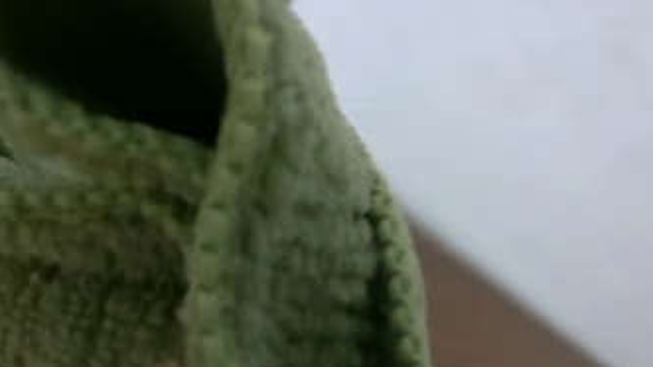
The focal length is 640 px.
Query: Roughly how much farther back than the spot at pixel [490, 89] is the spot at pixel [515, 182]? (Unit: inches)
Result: about 2.5 in
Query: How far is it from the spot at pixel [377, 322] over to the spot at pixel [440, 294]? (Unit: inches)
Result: about 12.5 in
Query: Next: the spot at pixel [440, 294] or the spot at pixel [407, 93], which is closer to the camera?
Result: the spot at pixel [407, 93]
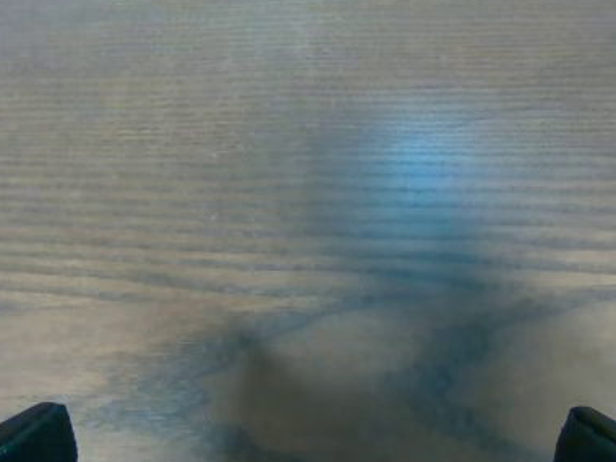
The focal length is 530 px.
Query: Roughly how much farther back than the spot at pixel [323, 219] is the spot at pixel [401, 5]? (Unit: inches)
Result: about 2.0 in
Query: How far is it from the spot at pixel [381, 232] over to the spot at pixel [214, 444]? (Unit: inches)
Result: about 3.8 in
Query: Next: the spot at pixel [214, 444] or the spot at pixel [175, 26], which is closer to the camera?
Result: the spot at pixel [214, 444]
